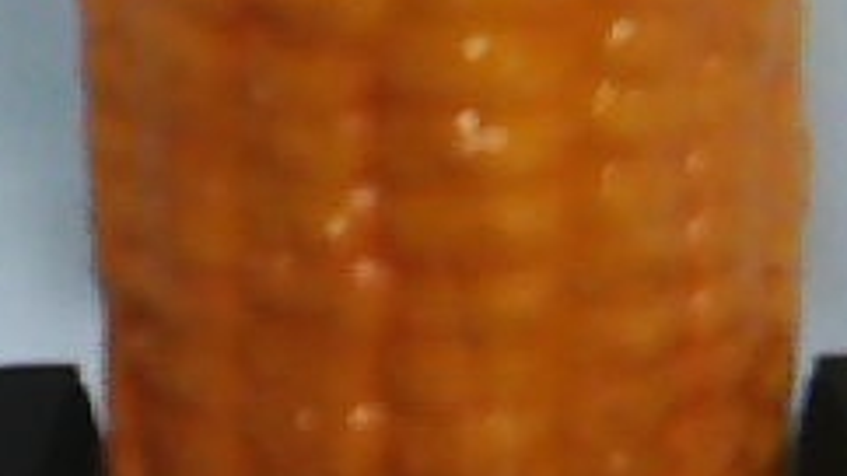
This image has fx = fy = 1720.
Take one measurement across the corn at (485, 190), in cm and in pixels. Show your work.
True size ≈ 4.3 cm
Opposite edges: (96, 200), (803, 183)
Size in the image = √((803 − 96)² + (200 − 183)²) = 707 px
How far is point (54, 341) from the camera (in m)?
0.147
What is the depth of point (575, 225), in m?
0.092
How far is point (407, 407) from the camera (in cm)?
9.3
